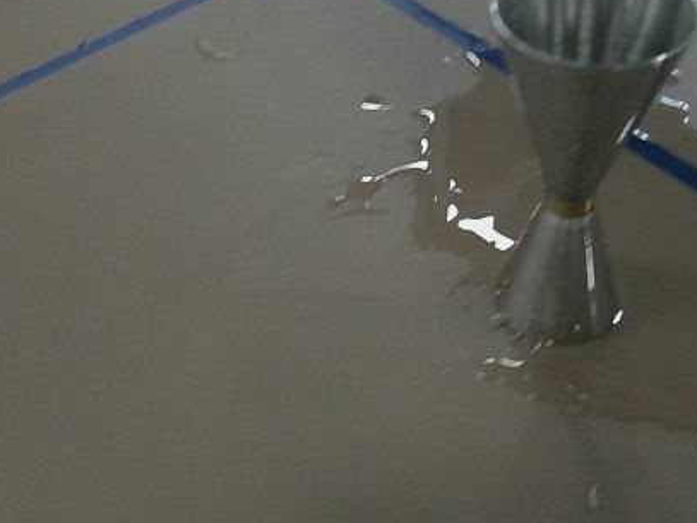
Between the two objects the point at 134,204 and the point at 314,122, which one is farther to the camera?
the point at 314,122

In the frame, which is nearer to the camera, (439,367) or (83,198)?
(439,367)

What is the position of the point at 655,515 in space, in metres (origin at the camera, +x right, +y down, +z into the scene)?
(0.090, 0.074, 0.230)

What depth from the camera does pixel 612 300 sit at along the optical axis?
277 millimetres

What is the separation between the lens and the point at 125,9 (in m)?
0.445

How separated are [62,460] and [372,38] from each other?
0.828 ft

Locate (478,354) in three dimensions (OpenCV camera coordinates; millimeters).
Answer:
(45, 32, 273)

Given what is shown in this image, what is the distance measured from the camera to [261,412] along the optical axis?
26.6cm

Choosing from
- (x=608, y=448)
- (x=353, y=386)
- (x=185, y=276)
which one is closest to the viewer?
(x=608, y=448)

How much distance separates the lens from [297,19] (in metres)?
0.423

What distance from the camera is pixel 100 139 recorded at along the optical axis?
370 mm

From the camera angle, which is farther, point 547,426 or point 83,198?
point 83,198

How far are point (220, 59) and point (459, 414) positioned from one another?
0.769 feet

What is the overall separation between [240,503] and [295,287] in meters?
0.085

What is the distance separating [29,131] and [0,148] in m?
0.016

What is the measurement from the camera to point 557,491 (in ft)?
0.779

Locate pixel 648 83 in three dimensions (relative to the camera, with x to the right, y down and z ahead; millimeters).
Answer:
(81, -48, 213)

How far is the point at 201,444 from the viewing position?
0.853 ft

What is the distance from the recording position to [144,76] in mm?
401

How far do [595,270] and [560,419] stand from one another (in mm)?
54

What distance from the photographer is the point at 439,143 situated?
1.138 ft

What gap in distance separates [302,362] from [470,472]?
6.9cm

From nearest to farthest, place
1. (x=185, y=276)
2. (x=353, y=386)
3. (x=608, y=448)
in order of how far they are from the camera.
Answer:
(x=608, y=448) < (x=353, y=386) < (x=185, y=276)
